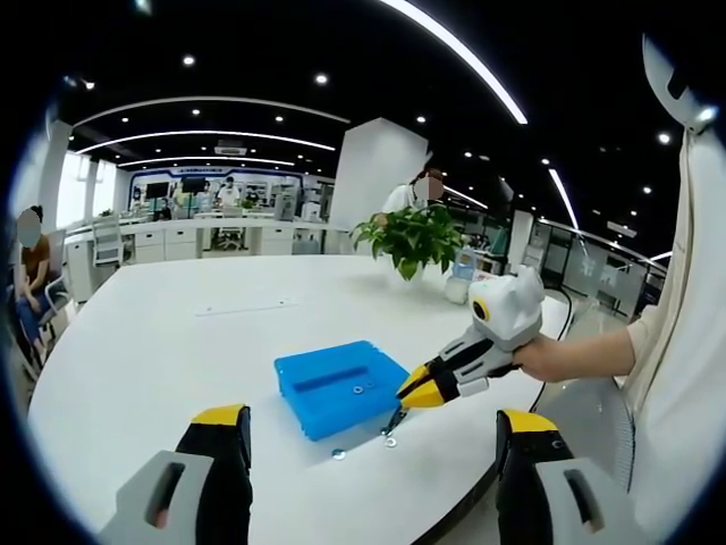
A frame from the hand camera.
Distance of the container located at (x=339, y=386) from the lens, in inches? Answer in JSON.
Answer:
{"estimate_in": 13.7}
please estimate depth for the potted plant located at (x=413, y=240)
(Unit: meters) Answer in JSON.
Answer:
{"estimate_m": 0.714}
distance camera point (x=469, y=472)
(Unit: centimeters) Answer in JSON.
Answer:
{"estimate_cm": 22.0}
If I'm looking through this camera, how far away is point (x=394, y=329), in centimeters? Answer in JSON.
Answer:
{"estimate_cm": 57.6}
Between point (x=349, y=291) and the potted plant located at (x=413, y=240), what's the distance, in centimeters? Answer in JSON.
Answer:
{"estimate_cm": 26.3}
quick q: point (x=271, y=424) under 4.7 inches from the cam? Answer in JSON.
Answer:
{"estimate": false}
